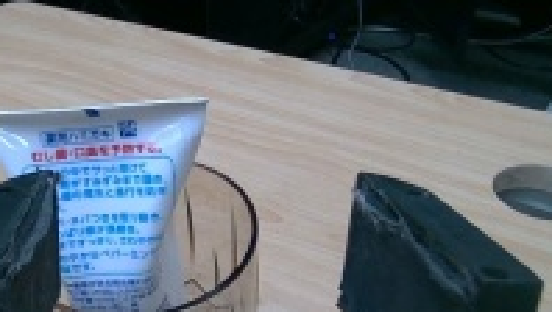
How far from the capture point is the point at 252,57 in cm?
51.4

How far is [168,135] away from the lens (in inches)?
6.06

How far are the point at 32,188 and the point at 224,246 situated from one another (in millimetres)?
134

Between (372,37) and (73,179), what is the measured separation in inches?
77.86

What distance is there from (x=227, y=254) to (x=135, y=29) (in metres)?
0.399

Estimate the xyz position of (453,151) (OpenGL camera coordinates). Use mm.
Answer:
(105, 2, -401)

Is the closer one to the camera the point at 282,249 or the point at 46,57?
the point at 282,249

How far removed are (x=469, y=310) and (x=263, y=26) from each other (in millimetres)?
1792

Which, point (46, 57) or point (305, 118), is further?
point (46, 57)

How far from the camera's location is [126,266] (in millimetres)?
160

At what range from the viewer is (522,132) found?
1.371ft

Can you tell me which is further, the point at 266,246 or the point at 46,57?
the point at 46,57

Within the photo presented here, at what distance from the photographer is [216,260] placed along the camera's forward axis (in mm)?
223

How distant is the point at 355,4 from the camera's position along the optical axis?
79.54 inches

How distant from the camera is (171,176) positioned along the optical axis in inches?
6.13

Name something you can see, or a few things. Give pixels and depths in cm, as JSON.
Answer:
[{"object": "tube", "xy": [104, 199], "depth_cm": 15.7}]

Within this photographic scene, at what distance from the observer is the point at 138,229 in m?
0.158

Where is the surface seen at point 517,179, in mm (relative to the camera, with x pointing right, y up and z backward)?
(139, -15, -393)
